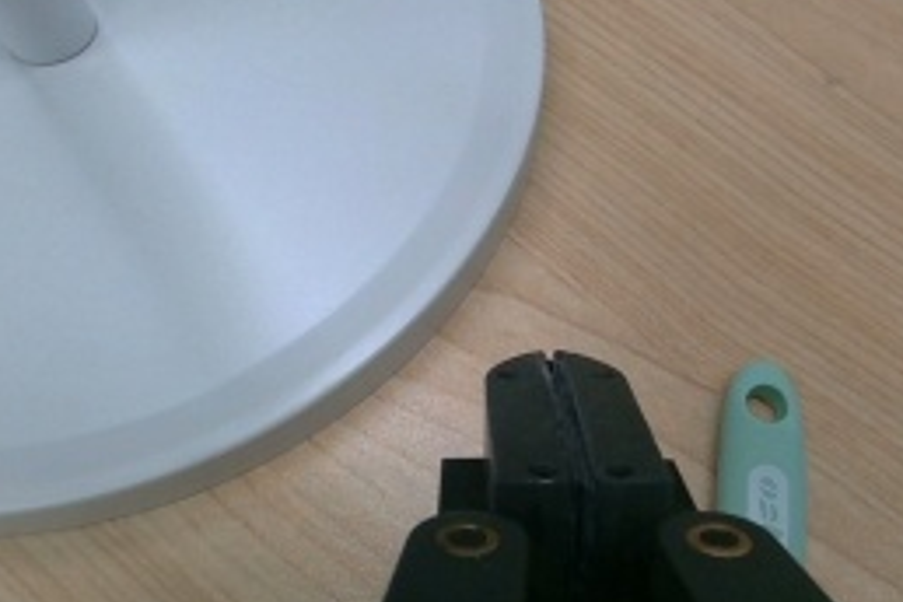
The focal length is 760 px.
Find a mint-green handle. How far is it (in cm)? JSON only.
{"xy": [761, 442], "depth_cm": 13.5}
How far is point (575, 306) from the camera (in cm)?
15.1
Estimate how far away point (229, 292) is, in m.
0.140
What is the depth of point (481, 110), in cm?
15.6
